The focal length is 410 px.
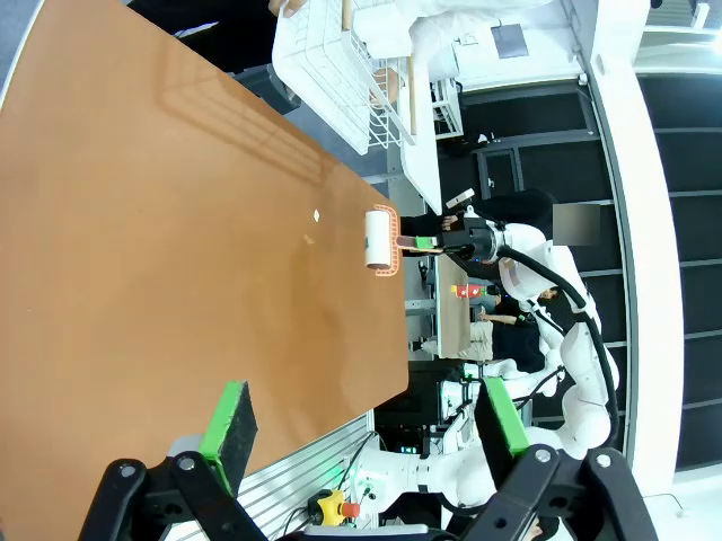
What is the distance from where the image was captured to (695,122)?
266.5 cm

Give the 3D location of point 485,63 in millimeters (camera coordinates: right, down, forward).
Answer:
(1210, -2063, 3468)

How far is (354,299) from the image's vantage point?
0.940 meters

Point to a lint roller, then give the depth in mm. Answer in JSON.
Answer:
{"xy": [375, 239], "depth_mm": 758}

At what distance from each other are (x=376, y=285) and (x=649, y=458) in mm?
3170

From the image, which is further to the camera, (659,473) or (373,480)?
(659,473)

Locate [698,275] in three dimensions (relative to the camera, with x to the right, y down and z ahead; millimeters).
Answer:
(2860, -8, 2616)

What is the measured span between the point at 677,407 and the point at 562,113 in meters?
2.838

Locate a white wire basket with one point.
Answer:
(340, 68)

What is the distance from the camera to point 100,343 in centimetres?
34.3

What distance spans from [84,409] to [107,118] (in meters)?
0.300

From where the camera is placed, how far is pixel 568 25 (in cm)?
305.9

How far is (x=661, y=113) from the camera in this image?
9.209 feet

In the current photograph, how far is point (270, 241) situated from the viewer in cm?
64.7

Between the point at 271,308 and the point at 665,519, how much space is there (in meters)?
3.589

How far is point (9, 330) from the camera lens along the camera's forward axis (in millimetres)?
250

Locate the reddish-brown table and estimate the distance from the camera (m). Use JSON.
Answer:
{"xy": [137, 249], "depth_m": 0.398}

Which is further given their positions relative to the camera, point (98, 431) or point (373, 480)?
point (373, 480)

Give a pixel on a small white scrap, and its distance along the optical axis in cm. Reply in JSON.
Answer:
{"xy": [317, 215], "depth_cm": 80.4}

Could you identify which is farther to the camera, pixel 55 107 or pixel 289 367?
pixel 289 367

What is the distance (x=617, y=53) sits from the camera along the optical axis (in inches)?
108.96
